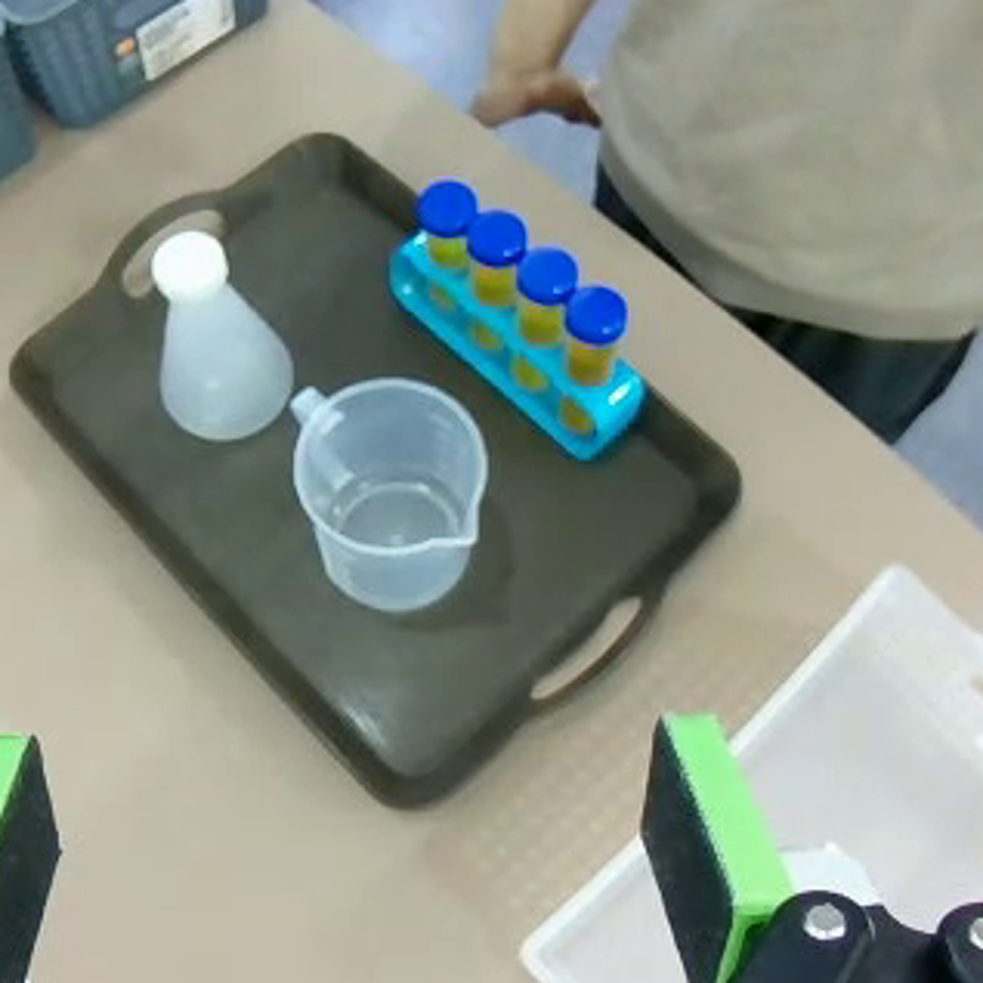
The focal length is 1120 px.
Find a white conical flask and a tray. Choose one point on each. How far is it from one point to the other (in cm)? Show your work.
White conical flask: pixel (224, 366), depth ≈ 64.3 cm
Tray: pixel (415, 697), depth ≈ 61.6 cm
Offset in the image plane ≈ 21.6 cm
Depth offset = 64.3 - 61.6 = 2.7 cm
Distance = √(offset in the image plane² + depth offset²) = √(21.6² + 2.7²) = 21.8 cm
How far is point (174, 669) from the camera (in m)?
0.639
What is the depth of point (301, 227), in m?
0.769
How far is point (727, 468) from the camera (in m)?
0.634
